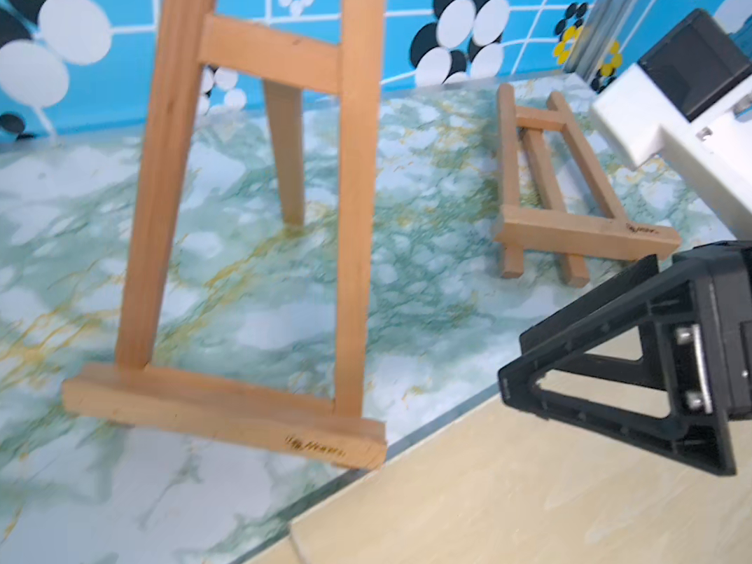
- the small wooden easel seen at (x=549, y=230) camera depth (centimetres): 45
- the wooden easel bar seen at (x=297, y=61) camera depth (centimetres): 22
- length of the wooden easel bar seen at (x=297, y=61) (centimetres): 6
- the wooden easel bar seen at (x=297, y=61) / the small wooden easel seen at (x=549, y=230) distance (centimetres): 31
